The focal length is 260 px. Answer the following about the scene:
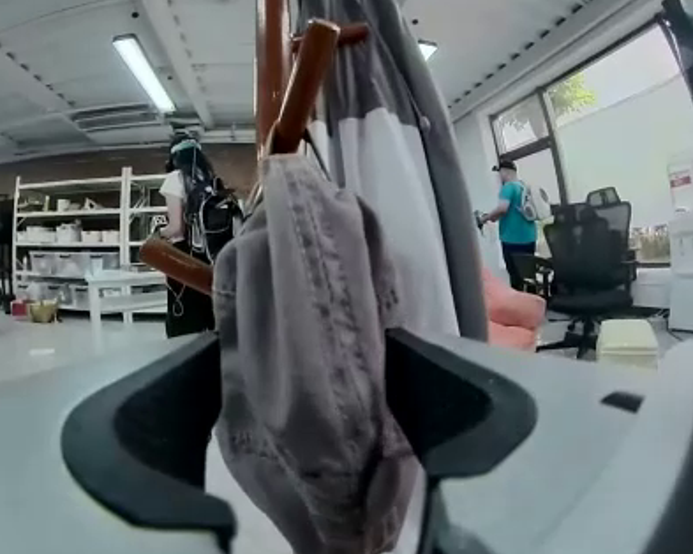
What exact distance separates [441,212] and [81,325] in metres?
3.89

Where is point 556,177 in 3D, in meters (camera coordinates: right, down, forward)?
(2.787, -1.122, 2.909)

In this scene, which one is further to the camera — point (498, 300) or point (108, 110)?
point (108, 110)

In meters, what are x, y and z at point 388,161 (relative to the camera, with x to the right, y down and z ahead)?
(0.037, -0.094, 0.206)

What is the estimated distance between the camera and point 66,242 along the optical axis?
2443 millimetres

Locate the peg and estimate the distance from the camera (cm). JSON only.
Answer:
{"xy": [304, 92], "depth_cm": 10.8}

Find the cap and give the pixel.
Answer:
(312, 378)

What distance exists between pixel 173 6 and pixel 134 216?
110.33 inches

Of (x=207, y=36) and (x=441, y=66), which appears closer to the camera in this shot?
(x=207, y=36)

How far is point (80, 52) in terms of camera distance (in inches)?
46.50

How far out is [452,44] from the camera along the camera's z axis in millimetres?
2161

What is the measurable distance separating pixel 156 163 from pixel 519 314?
14.997 ft

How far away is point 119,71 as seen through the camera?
1666mm

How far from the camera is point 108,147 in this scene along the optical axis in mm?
2812

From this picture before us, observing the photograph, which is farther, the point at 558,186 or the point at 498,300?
the point at 558,186

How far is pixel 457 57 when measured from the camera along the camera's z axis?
2402 millimetres

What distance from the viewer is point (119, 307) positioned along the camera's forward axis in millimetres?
1565

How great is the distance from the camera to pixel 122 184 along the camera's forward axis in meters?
2.58

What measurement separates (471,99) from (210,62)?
365.0 centimetres
